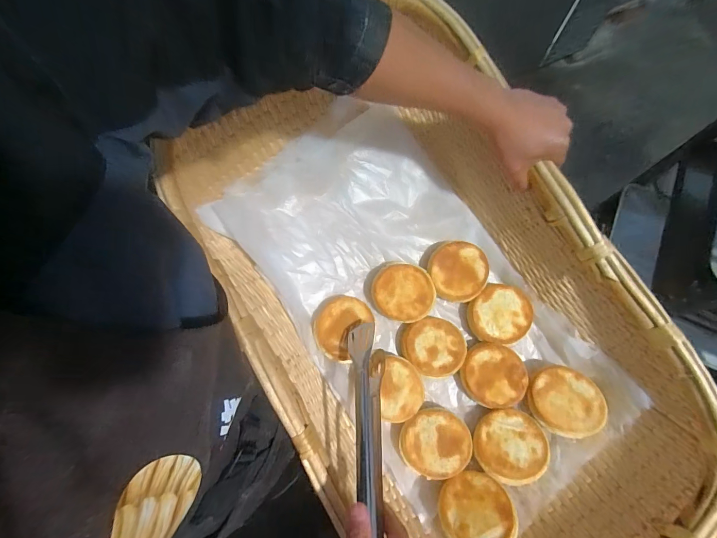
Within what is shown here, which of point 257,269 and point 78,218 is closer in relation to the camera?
point 78,218

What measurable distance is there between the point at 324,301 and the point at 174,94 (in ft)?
1.395

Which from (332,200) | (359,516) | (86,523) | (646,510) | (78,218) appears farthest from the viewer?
(332,200)

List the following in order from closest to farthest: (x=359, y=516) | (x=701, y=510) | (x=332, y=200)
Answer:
1. (x=359, y=516)
2. (x=701, y=510)
3. (x=332, y=200)

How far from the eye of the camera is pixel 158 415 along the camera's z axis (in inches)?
9.29

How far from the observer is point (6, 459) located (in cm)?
15.7

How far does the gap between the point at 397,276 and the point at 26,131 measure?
19.12 inches

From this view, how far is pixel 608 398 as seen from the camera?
52.3 cm

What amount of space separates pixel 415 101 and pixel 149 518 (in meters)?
0.450

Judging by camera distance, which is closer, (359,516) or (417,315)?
(359,516)

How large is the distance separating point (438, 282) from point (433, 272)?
0.020m

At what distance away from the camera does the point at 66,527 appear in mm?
180

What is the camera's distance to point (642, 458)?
1.525ft

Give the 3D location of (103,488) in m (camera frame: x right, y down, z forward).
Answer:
(-0.147, 0.126, 0.202)

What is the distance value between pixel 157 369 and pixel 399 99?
0.364m

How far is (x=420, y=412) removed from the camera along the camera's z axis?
550mm

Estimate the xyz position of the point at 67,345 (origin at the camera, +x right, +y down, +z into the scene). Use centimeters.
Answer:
(-14.8, 3.9, 17.8)

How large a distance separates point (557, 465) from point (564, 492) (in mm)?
35

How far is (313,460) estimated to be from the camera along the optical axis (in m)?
0.412

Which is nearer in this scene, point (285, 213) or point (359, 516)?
point (359, 516)

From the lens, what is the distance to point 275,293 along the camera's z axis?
1.829 ft

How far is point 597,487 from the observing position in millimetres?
479

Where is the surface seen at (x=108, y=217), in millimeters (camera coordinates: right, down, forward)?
(-130, -27, 183)
